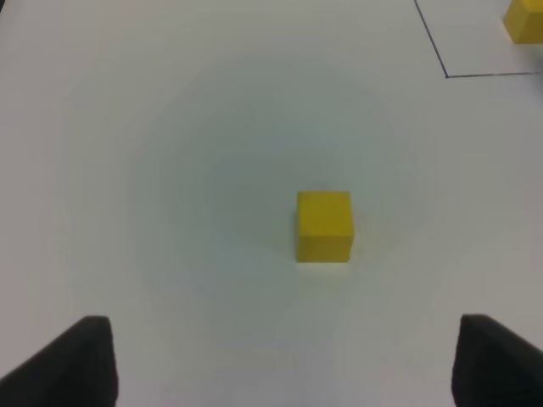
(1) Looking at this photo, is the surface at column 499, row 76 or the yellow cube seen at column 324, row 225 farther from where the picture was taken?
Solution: The surface at column 499, row 76
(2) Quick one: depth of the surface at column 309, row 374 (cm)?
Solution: Approximately 34.5 cm
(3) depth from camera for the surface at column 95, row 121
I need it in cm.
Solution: Approximately 47.3 cm
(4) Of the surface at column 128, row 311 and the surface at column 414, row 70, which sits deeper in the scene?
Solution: The surface at column 414, row 70
